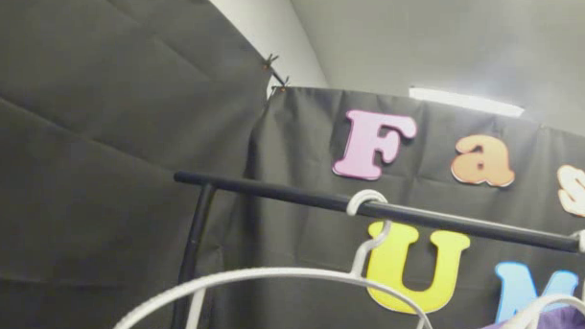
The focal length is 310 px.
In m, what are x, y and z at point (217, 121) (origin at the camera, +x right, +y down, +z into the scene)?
(-0.288, -0.193, 1.142)

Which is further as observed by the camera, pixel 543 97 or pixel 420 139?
pixel 543 97

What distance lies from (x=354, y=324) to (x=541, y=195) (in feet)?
2.926

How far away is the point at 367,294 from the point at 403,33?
8.287ft

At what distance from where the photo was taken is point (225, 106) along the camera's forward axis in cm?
119.1

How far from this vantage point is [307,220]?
1007 millimetres

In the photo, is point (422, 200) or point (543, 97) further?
point (543, 97)

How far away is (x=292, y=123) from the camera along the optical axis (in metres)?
1.298

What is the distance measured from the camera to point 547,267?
714 mm

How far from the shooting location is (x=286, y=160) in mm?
1192

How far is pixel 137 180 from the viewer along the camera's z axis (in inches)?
31.89

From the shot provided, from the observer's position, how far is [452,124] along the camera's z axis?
115.0cm

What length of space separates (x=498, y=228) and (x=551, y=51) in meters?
2.535

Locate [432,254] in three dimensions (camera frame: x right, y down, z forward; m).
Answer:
(0.446, 0.319, 0.866)

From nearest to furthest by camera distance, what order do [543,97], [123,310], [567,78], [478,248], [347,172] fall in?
[123,310] → [478,248] → [347,172] → [567,78] → [543,97]

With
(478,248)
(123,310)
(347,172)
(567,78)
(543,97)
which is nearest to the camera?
(123,310)

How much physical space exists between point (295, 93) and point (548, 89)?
2.384m

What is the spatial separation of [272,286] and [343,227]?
12.49 inches

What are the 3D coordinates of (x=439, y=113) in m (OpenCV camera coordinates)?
(0.615, -0.270, 1.192)

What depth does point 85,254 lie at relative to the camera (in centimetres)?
62.3

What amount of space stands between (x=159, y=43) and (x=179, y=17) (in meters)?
0.176

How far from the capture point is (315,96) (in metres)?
1.383

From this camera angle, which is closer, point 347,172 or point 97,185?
point 97,185
